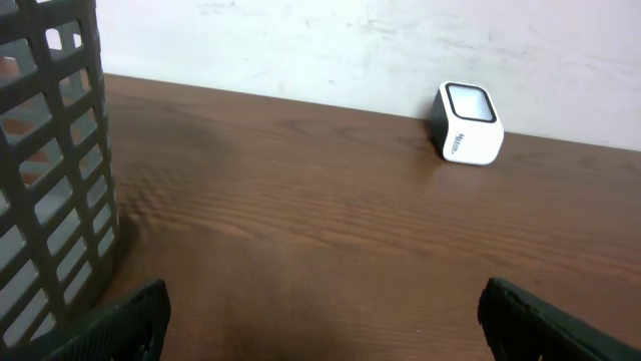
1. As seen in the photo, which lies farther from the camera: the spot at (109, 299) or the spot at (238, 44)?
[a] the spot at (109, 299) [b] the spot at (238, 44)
b
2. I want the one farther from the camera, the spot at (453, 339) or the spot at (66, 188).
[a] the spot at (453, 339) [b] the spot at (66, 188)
a
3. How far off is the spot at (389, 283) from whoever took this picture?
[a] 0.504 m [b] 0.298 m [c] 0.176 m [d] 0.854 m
b
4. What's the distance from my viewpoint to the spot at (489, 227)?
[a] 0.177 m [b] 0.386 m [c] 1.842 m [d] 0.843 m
b
